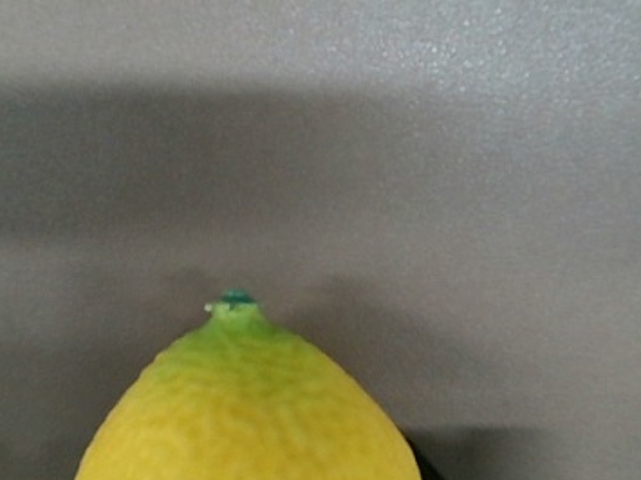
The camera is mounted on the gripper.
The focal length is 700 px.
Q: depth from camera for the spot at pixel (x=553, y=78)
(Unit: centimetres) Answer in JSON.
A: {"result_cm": 13.3}
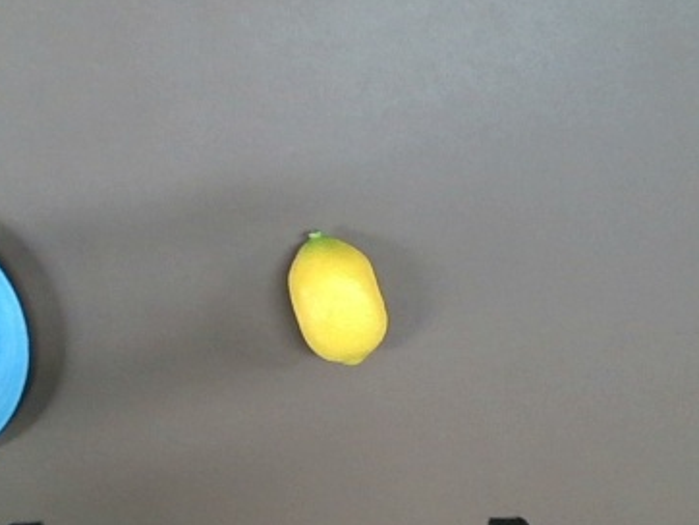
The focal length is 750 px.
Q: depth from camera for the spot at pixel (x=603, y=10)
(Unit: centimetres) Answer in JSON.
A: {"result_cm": 50.3}
